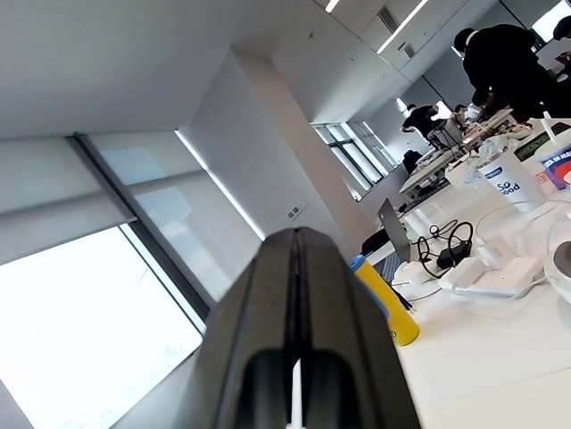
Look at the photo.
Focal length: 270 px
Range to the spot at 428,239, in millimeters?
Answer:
1107 mm
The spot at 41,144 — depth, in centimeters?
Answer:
210.7 cm
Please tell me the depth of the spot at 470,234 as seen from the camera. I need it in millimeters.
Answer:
830 mm
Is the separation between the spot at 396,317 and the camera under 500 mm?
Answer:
no
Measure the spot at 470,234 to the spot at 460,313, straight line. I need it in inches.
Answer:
14.4 in
